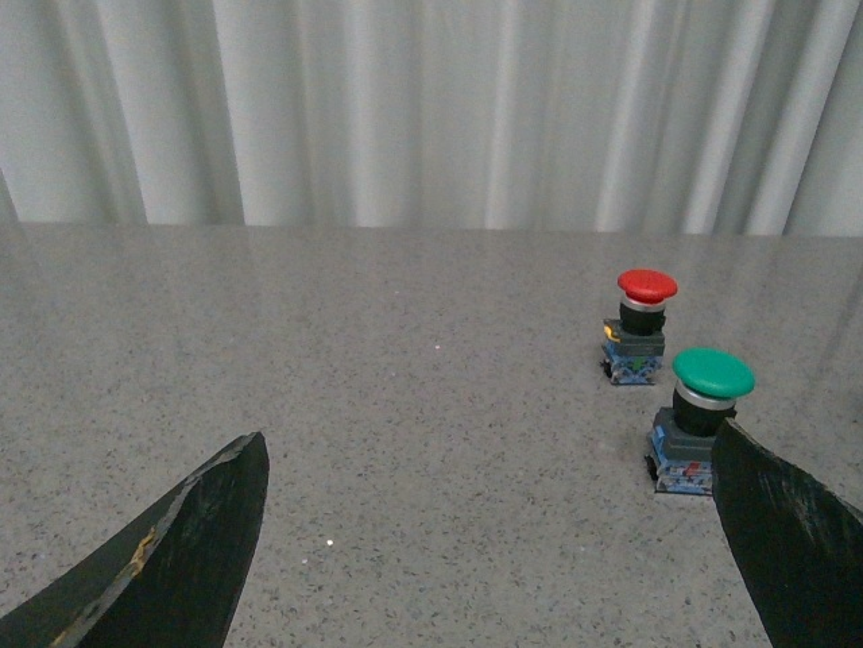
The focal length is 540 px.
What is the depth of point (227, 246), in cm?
61.3
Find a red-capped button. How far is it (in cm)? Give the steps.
Location: (649, 286)
Edges: (619, 286), (677, 286)
Apparent size = 677 − 619 = 58 px
Real size ≈ 3.7 cm
Depth = focal length × real size / apparent size = 540 × 3.7 / 58 = 34.4 cm
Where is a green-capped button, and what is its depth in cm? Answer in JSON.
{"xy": [711, 371], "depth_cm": 26.4}
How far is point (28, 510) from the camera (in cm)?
27.6
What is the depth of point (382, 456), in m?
0.313
